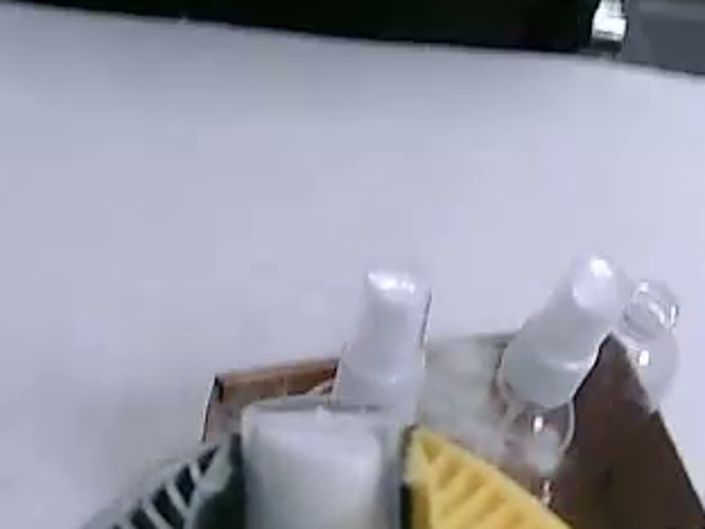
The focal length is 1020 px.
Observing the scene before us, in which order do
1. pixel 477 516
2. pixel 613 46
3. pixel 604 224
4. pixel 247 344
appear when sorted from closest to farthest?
pixel 477 516 → pixel 247 344 → pixel 604 224 → pixel 613 46

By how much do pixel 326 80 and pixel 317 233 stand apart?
3.81 inches

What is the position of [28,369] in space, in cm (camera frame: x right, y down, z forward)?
(-11.9, 3.8, 37.6)

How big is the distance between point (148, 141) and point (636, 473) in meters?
0.247

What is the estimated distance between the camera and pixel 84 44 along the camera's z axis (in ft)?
1.571

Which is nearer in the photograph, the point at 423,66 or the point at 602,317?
the point at 602,317

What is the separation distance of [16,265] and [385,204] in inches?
6.34

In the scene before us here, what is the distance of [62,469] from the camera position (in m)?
0.357

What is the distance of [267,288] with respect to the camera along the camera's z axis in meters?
0.421

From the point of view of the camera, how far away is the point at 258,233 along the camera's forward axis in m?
0.436

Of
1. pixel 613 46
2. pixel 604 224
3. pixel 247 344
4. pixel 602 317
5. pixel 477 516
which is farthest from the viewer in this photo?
pixel 613 46

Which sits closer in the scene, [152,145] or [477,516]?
[477,516]

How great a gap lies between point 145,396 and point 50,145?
0.418 ft

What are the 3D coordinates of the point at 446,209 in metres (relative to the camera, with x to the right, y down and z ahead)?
(0.043, -0.026, 0.469)

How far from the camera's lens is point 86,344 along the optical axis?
15.24 inches

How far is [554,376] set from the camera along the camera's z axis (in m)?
0.279

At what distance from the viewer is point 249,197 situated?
44.6 centimetres

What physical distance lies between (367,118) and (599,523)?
21.7cm

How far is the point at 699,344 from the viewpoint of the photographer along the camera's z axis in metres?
0.455

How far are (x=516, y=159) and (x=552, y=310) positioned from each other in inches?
9.46

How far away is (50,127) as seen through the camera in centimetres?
44.4

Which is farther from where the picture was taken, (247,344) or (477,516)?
(247,344)

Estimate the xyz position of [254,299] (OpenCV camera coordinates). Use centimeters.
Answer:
(-4.0, 1.4, 41.6)
